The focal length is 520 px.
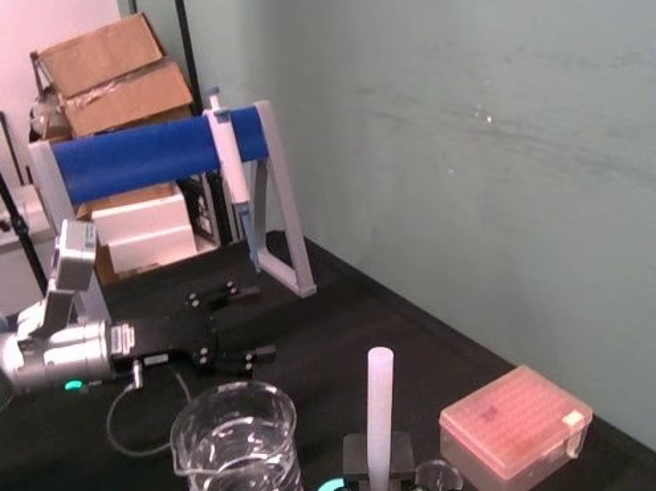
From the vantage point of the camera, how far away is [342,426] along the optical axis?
54.0cm

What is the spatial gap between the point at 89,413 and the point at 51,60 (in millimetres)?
1435

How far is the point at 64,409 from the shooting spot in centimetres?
59.4

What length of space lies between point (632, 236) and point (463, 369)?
332 millimetres

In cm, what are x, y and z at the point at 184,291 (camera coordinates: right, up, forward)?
(-22.2, -7.3, 81.9)

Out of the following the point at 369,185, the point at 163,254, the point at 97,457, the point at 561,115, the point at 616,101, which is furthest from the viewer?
the point at 163,254

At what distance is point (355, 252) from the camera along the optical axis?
4.457ft

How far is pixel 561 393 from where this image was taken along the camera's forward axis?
0.480 m

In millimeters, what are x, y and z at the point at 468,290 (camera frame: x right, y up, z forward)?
(283, -91, 1039)

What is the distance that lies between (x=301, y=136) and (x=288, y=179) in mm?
696

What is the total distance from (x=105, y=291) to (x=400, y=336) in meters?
0.484

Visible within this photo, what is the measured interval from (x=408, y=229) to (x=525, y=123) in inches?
15.33

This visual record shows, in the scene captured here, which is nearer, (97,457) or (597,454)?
(597,454)

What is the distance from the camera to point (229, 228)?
1.788 meters

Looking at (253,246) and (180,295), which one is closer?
(253,246)

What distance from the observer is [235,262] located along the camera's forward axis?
35.02 inches

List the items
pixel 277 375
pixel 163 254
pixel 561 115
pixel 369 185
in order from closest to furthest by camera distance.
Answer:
pixel 277 375, pixel 561 115, pixel 369 185, pixel 163 254

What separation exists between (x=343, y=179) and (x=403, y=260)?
0.260m

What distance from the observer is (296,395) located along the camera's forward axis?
0.590 meters

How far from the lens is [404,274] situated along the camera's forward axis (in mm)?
1203

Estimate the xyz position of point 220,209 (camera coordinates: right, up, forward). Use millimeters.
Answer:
(-361, 119, 1779)

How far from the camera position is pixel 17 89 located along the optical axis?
2367mm
